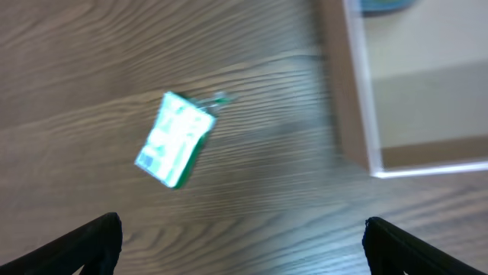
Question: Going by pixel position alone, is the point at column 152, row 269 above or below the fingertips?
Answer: Below.

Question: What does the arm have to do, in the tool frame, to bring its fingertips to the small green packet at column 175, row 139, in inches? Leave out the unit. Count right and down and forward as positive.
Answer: -2.7, 1.5, 6.1

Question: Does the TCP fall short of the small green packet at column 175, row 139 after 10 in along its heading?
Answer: No.

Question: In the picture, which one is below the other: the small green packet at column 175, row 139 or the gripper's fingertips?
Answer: The gripper's fingertips.

